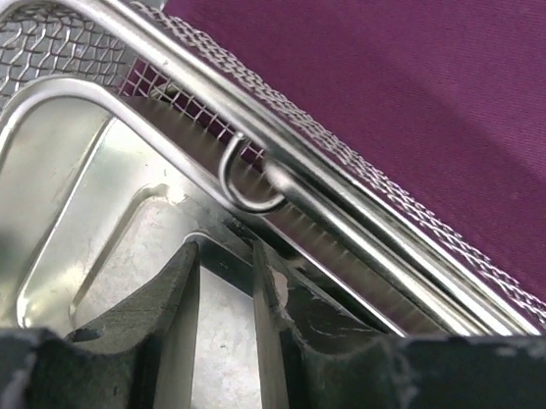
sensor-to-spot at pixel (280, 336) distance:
3.1 inches.
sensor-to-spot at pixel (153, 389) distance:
2.6 inches.
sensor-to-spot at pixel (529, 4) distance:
4.7 inches.
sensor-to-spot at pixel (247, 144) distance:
3.4 inches.
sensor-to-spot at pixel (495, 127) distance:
5.1 inches.
